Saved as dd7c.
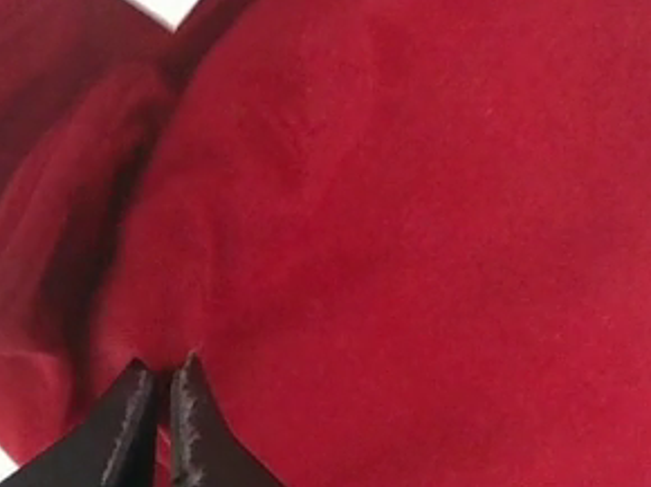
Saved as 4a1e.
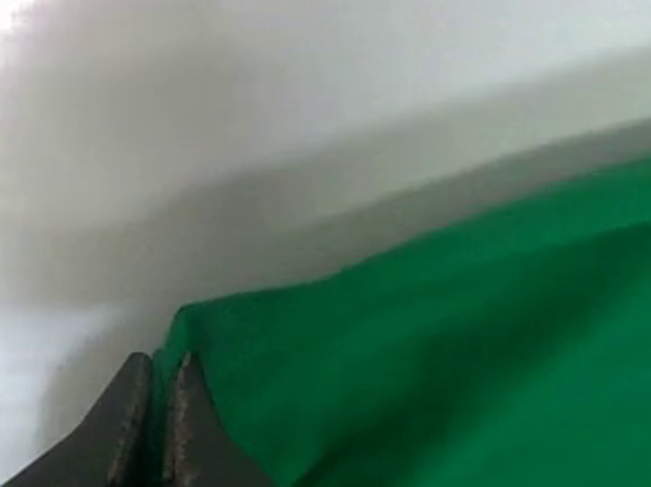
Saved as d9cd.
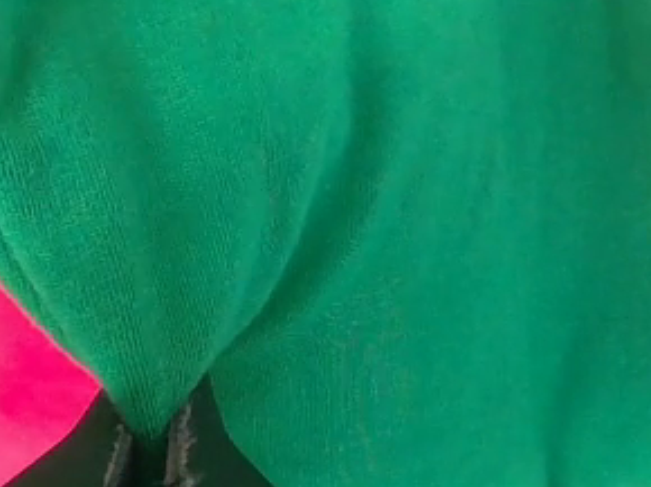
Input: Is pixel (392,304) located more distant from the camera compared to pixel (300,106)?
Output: yes
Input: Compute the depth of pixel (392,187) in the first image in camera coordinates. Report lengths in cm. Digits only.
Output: 20.9
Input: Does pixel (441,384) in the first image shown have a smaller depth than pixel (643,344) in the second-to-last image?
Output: no
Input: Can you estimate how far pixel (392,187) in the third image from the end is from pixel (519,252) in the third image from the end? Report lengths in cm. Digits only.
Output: 3.8
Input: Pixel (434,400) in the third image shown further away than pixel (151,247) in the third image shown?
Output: yes
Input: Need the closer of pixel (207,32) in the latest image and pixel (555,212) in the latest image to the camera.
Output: pixel (207,32) in the latest image
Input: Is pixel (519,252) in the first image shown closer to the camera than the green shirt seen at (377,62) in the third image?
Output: no
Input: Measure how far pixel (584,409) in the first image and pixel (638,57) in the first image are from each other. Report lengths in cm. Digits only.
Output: 8.9
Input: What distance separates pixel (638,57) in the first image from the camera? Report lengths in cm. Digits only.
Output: 23.0
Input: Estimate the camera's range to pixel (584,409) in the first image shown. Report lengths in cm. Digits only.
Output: 23.4
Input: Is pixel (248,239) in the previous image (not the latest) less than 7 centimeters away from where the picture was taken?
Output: no
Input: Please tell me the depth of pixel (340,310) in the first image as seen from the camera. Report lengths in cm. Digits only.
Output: 20.8
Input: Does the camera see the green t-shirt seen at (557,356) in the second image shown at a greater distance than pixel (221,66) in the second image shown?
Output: yes
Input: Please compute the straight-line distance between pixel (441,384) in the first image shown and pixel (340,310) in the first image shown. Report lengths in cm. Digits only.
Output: 3.2
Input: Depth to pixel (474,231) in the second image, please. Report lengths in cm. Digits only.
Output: 16.5
